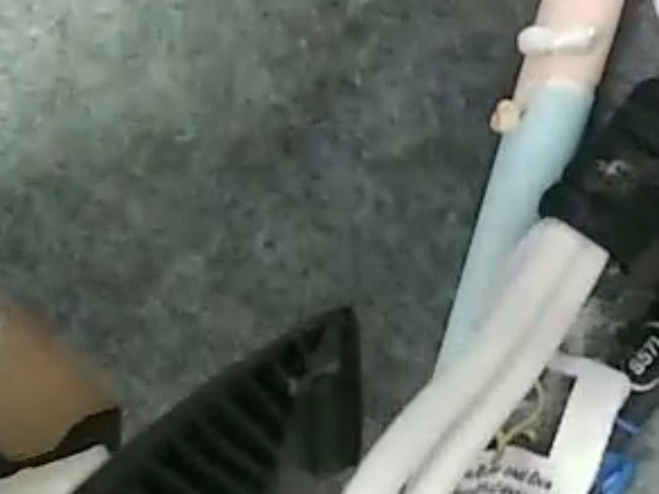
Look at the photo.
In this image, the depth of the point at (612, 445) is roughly 162 mm.
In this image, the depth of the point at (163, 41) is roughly 175 mm.
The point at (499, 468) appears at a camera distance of 158 mm.
